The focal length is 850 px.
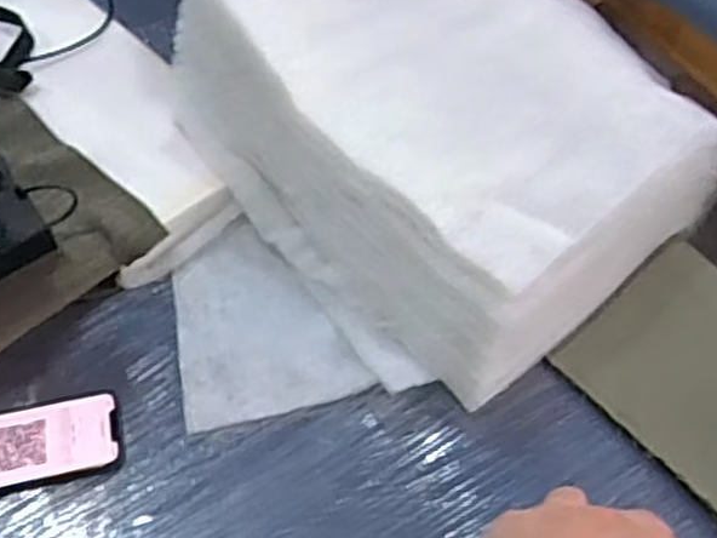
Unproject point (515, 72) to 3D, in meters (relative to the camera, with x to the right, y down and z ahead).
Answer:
(0.179, -0.225, 0.953)

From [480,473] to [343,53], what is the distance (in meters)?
0.456

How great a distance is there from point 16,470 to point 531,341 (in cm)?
49.6

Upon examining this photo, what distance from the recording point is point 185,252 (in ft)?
3.101

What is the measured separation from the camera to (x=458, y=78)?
0.930 meters

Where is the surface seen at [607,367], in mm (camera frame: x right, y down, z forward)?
(259, 103, 878)

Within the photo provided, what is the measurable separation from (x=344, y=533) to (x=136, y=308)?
31.9 centimetres

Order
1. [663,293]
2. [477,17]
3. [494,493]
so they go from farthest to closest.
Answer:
[477,17] > [663,293] > [494,493]

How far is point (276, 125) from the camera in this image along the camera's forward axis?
2.886ft

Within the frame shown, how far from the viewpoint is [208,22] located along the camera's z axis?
888mm

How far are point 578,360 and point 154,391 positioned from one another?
0.432 metres

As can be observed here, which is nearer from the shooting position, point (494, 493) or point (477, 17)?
point (494, 493)

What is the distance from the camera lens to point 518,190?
837 millimetres

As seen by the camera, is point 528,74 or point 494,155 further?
point 528,74

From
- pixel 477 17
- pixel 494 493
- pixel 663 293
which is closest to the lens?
pixel 494 493

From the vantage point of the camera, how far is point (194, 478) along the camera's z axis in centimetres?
80.7

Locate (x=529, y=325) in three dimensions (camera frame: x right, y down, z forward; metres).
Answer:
(0.167, 0.055, 0.823)

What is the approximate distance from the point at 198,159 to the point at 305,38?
181 millimetres

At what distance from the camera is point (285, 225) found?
92.2cm

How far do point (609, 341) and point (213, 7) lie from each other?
1.779ft

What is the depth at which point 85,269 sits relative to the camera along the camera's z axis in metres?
0.885

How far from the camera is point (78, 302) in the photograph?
90.5 centimetres

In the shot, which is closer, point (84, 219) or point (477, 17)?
point (84, 219)
